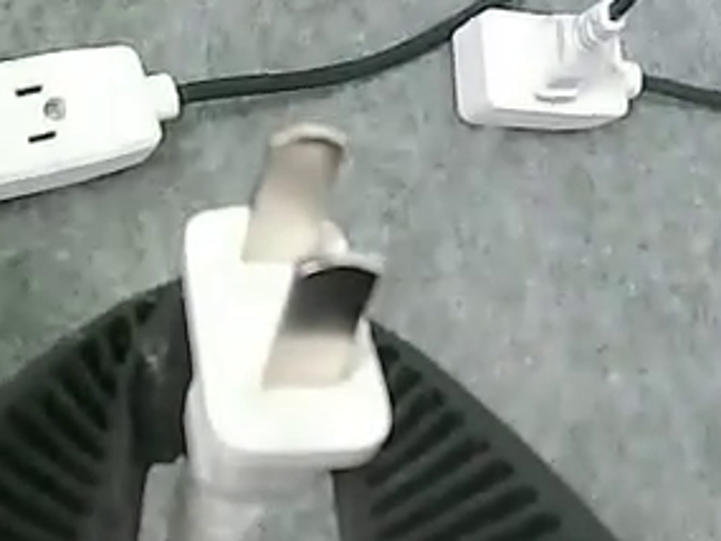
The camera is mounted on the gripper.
Question: i need the depth for the white two-prong plug at pixel (x=271, y=342)
Answer in cm.
Answer: 11.0

Question: closest to cam between pixel (x=479, y=453) and pixel (x=84, y=281)?
Answer: pixel (x=479, y=453)

Question: Looking at this photo, what's the depth of pixel (x=314, y=466)? Answer in cm.
Answer: 11.0

